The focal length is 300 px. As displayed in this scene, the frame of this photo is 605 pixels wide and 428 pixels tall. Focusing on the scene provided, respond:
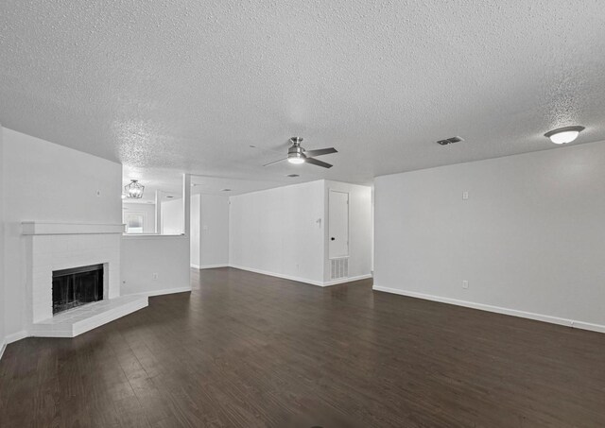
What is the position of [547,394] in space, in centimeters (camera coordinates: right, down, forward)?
(206, 152, 250)

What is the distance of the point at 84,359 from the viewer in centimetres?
312

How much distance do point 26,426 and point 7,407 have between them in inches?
16.3

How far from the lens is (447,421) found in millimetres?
2139

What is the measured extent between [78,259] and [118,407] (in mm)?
3147

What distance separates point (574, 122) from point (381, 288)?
436cm

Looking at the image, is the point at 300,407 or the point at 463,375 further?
the point at 463,375

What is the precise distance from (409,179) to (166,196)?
8.41 m

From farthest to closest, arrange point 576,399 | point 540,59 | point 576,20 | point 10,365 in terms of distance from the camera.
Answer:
point 10,365 → point 576,399 → point 540,59 → point 576,20

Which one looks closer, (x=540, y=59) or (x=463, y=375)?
(x=540, y=59)

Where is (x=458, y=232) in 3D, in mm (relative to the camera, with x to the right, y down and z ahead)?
(2781, 338, 5332)

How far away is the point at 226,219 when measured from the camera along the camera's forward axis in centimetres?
1044

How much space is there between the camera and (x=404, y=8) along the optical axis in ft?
5.08

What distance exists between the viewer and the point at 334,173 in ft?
20.6

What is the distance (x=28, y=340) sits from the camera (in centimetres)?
364

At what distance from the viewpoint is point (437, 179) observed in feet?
18.6

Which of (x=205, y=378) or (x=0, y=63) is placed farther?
(x=205, y=378)

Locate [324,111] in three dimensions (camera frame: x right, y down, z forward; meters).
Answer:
(0.22, -0.99, 2.89)

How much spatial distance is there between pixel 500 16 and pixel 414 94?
92 cm

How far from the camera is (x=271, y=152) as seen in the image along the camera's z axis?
4.52 m

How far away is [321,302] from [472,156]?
3.55 meters

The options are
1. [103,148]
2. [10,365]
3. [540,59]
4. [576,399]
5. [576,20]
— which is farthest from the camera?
[103,148]

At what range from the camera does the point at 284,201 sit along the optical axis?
27.2 ft
